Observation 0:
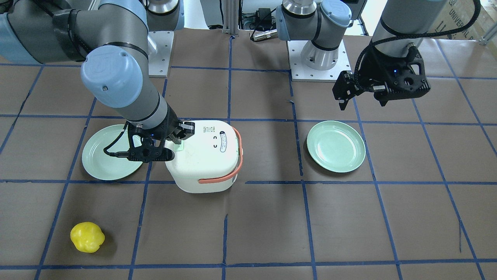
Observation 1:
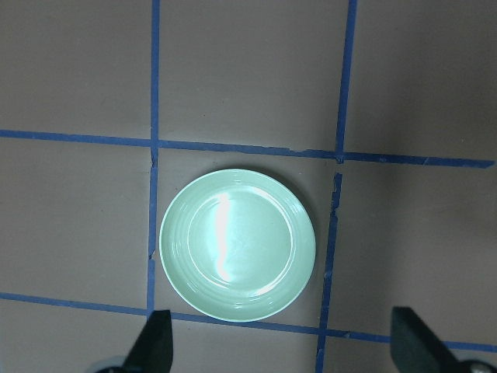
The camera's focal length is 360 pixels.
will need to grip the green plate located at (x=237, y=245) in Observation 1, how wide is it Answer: 206 mm
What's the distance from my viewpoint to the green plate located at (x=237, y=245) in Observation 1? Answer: 483 mm
